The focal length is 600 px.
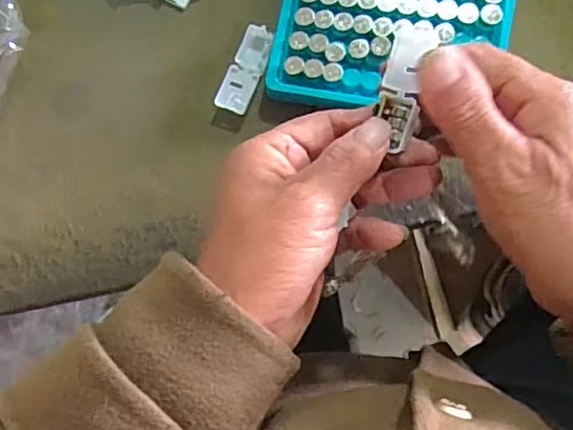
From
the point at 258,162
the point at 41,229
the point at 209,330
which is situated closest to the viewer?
the point at 209,330

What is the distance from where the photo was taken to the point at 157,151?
36.5cm

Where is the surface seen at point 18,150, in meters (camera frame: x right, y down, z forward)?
(-0.168, -0.040, 0.365)

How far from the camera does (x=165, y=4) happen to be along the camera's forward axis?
0.38m

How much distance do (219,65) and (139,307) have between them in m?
0.19

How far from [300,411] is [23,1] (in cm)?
31.1

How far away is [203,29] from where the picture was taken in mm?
377

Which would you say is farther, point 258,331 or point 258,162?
point 258,162

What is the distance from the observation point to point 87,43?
0.38 m

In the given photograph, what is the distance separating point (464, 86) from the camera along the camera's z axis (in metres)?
0.23

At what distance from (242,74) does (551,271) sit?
209 mm

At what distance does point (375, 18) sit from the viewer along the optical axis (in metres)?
0.35

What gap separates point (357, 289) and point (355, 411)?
30.35 inches

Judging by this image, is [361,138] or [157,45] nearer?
[361,138]

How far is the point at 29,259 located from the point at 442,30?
0.911ft

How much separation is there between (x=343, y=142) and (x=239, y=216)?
0.193 ft

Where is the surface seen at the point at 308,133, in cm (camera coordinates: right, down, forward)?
(1.0, -3.8, 27.6)

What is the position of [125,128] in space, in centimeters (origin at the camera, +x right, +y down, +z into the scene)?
(-10.1, -5.4, 36.8)

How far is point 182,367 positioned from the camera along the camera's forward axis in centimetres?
22.9

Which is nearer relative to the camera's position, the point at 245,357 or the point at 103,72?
the point at 245,357

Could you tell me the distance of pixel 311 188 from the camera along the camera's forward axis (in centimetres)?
24.7

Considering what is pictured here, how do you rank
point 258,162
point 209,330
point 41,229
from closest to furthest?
point 209,330, point 258,162, point 41,229

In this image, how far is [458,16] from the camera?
34.7cm
